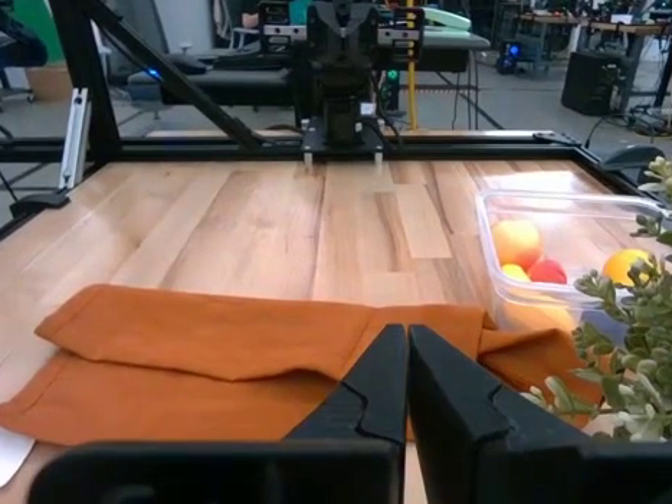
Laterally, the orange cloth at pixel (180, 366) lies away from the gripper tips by 13.8 cm left.
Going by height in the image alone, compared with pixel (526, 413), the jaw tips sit higher.
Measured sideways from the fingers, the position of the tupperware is 10.7 cm right.
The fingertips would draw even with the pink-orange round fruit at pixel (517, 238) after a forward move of 28.6 cm.
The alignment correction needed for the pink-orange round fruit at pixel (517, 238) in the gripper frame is 11.8 cm right and 6.4 cm down.
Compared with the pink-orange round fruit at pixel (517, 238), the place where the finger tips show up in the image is lower.
